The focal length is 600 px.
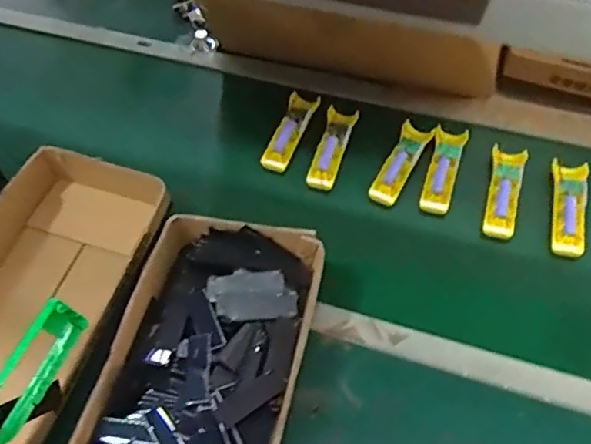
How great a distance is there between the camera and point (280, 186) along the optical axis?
969 mm

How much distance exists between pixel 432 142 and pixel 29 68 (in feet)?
3.079

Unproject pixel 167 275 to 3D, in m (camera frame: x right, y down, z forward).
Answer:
(-0.181, 0.075, 0.841)

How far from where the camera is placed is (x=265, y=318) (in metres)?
0.789

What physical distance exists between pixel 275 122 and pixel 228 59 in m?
0.229

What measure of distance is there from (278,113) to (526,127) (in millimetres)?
431

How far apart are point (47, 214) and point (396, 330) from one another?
0.570 metres

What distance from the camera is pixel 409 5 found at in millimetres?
343

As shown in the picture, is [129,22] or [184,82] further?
[129,22]

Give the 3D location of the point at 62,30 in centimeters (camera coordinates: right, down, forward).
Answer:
(-50.8, -41.7, 130.0)

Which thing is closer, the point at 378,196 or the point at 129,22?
the point at 378,196

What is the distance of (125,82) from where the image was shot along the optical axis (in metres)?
1.212

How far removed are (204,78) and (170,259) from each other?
1.455 feet

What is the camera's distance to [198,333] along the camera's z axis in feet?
2.549

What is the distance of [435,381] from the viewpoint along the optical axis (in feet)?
2.542

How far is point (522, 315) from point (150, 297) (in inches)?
20.93

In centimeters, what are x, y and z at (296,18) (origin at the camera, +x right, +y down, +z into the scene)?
(0.2, -34.9, 102.5)

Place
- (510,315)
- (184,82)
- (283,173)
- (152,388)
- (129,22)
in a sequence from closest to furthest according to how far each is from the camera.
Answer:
(152,388) < (510,315) < (283,173) < (184,82) < (129,22)

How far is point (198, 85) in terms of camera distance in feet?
3.690

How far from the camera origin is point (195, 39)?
1.168 meters

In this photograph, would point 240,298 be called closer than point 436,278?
Yes

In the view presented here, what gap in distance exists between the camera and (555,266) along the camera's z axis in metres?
0.853

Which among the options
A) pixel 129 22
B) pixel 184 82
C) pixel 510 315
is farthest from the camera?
pixel 129 22
